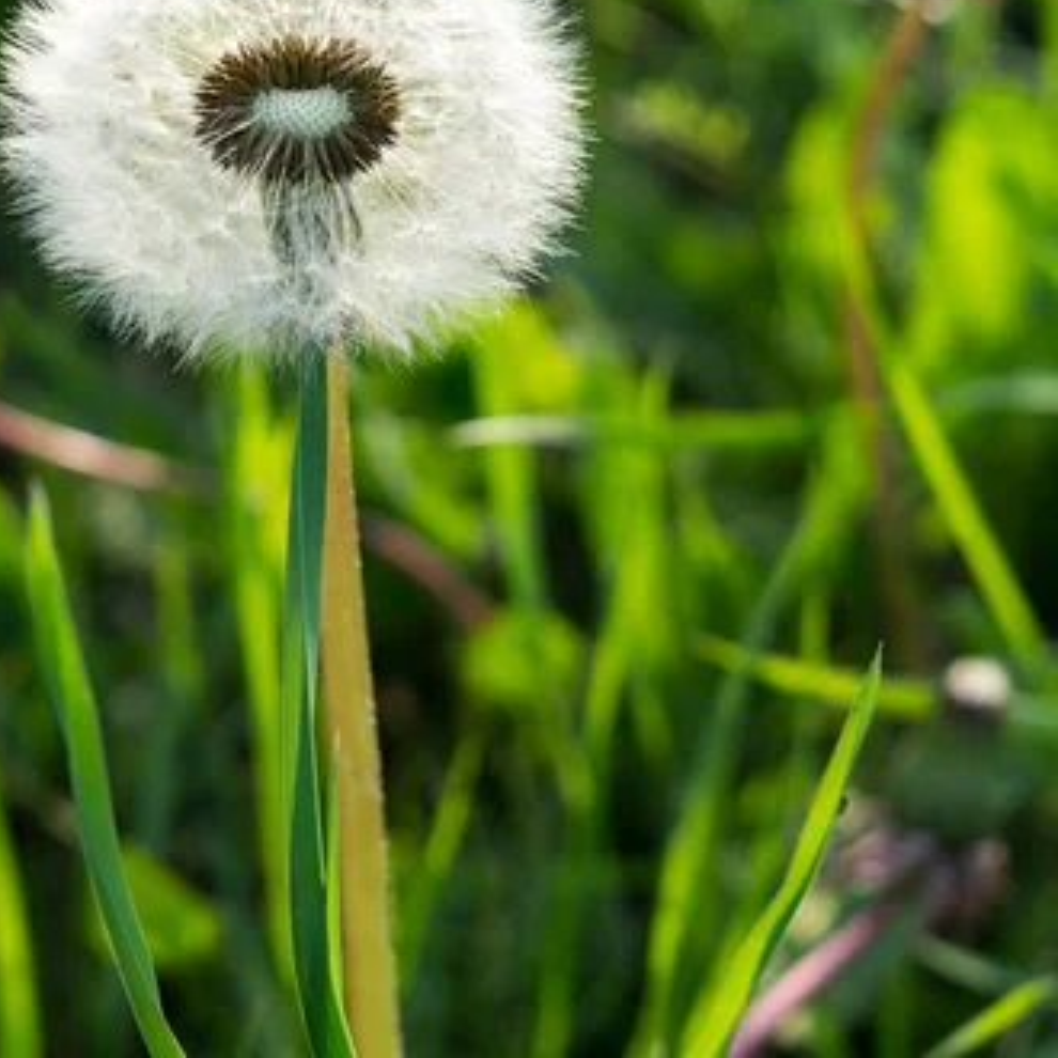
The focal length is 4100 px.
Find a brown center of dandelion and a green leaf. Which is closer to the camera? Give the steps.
Brown center of dandelion: at (296, 110), depth ≈ 29.9 cm
Green leaf: at (953, 488), depth ≈ 41.4 cm
Compare the depths: 29.9 < 41.4
Answer: brown center of dandelion
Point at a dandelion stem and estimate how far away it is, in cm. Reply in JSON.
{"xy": [357, 755], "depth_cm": 32.2}
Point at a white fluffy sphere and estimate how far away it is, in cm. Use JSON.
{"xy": [293, 110], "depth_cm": 29.9}
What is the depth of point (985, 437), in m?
0.46
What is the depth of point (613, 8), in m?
0.55
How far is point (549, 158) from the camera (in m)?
0.32
